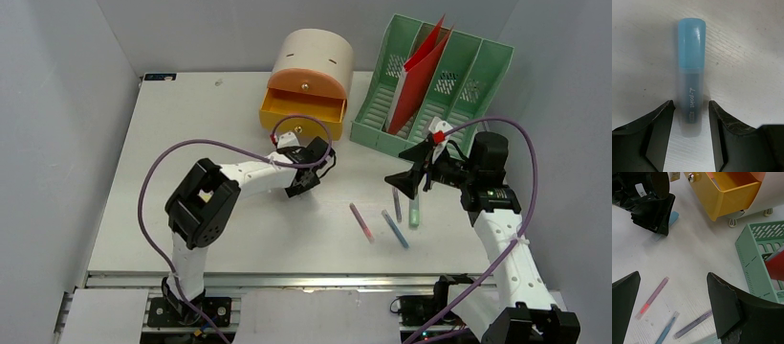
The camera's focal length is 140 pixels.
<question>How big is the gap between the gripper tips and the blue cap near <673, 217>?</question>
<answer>324 mm</answer>
